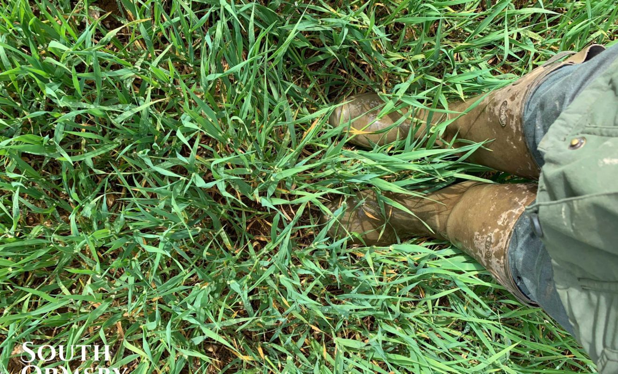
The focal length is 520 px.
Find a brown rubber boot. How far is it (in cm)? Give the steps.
Pixel: (467, 125)
Endpoints: (332, 124), (604, 48)
Apparent size = √((604 - 332)² + (124 - 48)²) = 282 px
Real size ≈ 36.0 cm
Depth = focal length · real size / apparent size = 520 · 36.0 / 282 = 66.4 cm
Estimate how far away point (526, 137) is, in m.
0.602
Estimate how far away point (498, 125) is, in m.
0.634
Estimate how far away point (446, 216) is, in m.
0.712
